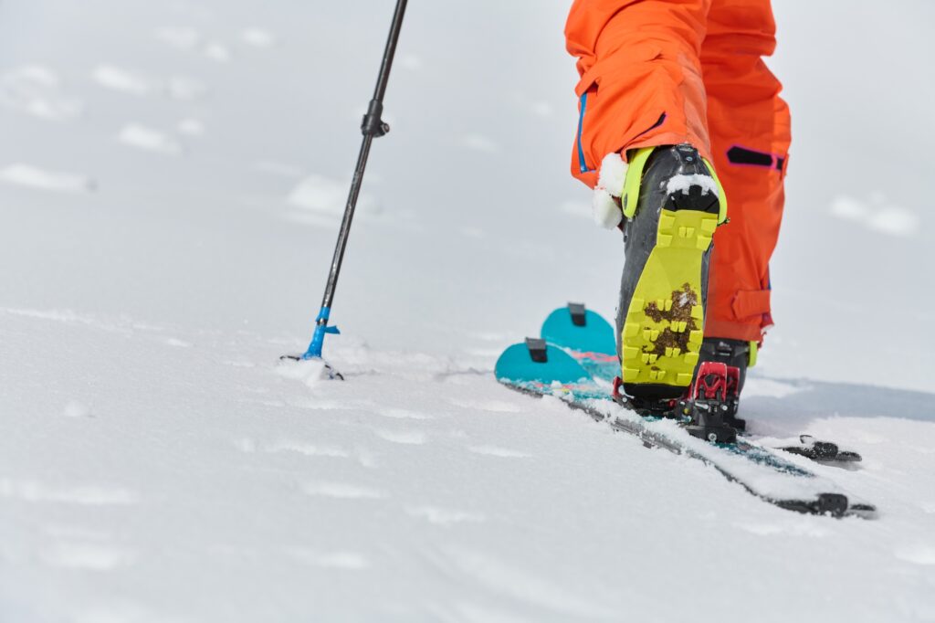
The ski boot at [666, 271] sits 1.5 meters from the camera.
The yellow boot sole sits 1.5 meters from the camera.
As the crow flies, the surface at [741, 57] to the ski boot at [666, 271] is 0.6 meters.
